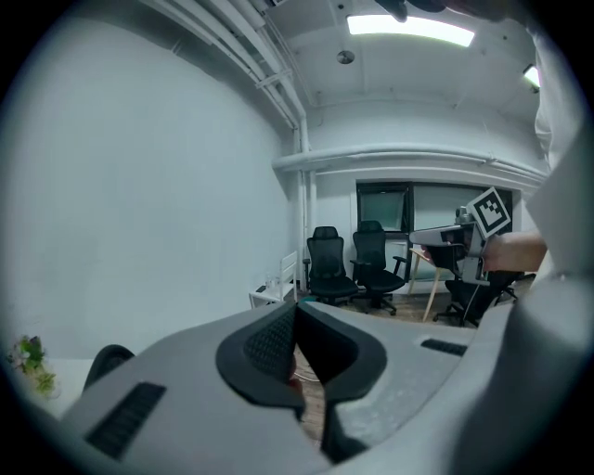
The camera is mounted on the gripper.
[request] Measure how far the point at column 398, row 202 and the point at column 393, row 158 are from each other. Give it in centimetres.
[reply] Approximately 99 cm.
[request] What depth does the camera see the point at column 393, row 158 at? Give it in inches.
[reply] Estimated at 60 in.
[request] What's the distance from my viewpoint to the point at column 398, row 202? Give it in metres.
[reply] The point at column 398, row 202 sits about 2.21 m away.
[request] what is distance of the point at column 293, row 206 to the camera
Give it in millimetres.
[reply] 2464 mm or so.
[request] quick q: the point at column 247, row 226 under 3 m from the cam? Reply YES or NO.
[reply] YES
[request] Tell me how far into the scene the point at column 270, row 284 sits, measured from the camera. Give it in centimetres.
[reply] Roughly 150 cm.
